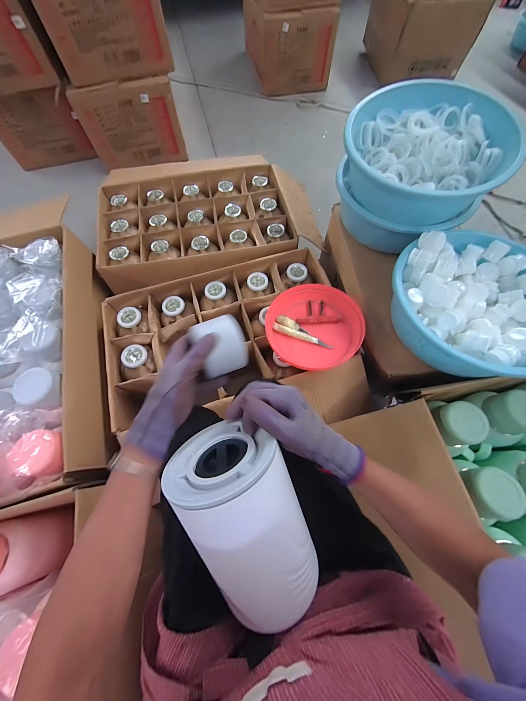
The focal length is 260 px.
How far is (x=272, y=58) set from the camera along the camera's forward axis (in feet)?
4.60

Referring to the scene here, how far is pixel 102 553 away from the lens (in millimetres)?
246

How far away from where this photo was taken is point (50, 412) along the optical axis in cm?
60.6

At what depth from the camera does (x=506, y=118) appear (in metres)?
0.55

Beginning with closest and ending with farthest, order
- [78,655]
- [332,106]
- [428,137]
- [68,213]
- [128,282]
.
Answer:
[78,655]
[428,137]
[128,282]
[68,213]
[332,106]

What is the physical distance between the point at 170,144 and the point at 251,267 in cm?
93.9

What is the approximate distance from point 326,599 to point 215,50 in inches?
102.74

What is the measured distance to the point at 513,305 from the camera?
1.882 feet

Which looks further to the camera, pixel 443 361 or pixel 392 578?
pixel 443 361

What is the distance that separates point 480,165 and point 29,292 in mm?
1098

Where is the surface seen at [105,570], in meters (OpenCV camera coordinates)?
(-0.146, 0.204, 0.243)

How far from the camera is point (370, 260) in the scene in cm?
72.8

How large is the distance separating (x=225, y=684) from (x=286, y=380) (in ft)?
1.49

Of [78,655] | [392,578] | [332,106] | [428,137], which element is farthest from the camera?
[332,106]

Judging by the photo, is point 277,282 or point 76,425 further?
point 277,282

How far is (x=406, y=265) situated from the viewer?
59.7cm

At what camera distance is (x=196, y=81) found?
1.63 meters

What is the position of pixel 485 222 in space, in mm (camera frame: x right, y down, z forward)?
(951, -547, 1122)

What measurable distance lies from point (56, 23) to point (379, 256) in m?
1.29

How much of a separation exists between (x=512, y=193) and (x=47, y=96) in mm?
2001

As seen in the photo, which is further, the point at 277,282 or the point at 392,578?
the point at 277,282

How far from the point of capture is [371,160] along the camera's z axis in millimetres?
650

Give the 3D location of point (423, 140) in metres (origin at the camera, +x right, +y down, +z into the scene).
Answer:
(0.373, -0.489, 0.611)
